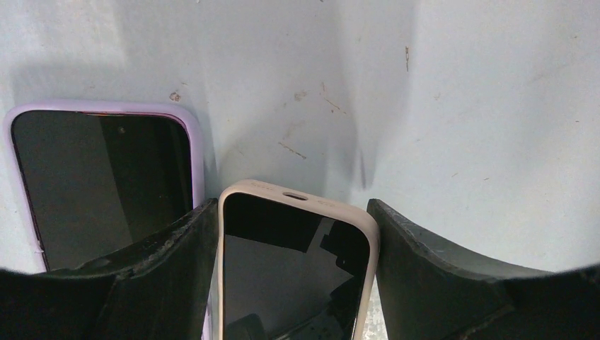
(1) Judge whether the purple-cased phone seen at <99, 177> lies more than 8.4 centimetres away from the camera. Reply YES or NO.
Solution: YES
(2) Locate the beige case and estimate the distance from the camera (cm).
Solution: <375, 243>, 12.6 centimetres
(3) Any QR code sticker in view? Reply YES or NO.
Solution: NO
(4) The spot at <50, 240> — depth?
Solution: 13.7 centimetres
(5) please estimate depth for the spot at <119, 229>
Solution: 13.9 centimetres
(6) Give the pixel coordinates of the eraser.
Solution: not visible
